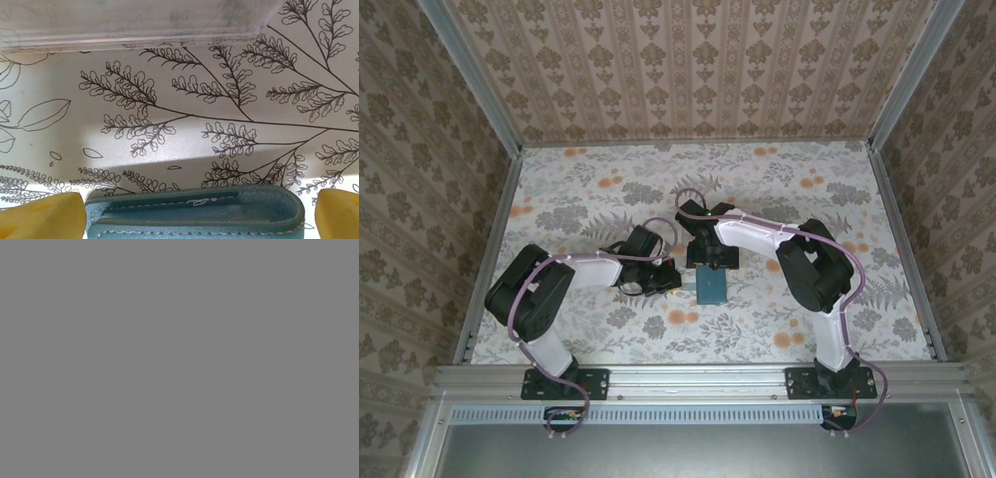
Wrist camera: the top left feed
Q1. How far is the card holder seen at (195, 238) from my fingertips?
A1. Looks like 1.0 cm.

